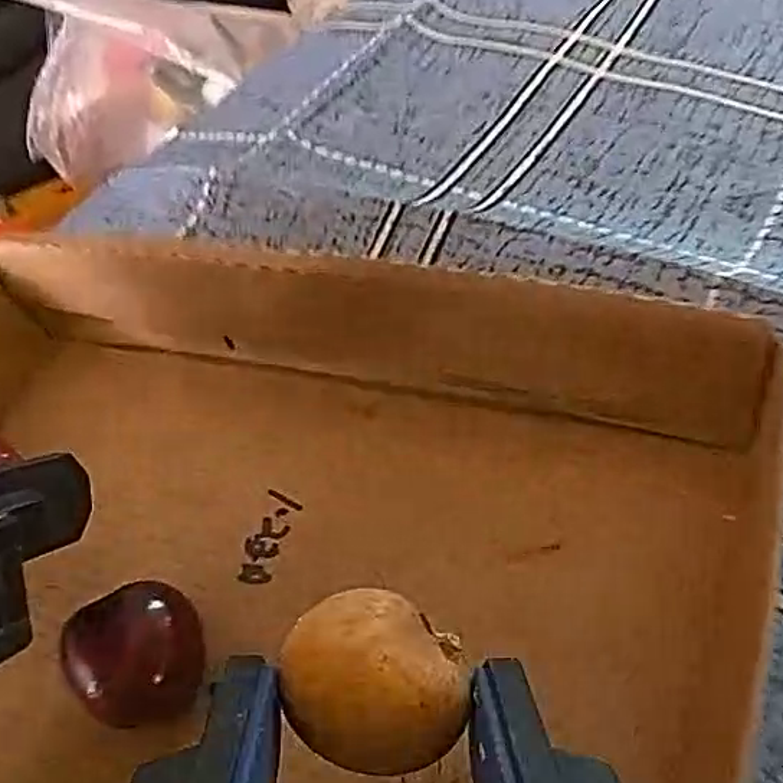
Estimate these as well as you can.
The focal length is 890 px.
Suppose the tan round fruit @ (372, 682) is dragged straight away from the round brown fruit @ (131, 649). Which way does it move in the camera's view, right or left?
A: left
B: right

B: right

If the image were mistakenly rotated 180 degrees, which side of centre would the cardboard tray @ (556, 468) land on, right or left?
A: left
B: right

A: left

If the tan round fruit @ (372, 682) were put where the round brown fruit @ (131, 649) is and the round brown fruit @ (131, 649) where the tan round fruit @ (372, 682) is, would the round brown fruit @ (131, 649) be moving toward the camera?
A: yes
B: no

A: yes

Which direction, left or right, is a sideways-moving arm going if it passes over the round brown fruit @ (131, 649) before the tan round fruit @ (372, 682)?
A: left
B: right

B: right

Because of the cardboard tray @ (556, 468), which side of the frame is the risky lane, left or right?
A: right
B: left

A: right

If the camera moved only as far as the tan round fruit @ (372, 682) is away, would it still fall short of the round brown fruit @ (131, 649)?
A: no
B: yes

B: yes

